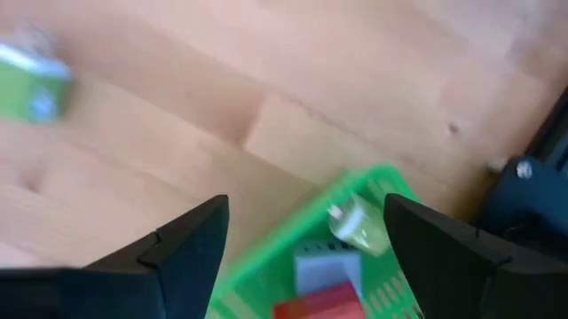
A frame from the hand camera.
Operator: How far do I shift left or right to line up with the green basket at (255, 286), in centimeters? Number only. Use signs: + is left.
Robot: 3.3
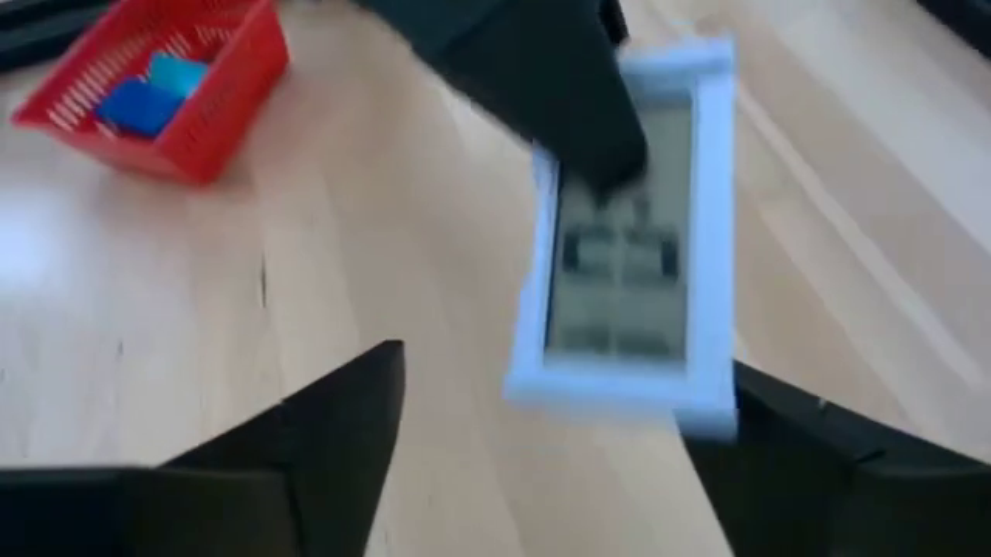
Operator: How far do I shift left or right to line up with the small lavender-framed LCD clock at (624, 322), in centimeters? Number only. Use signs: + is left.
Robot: -1.2
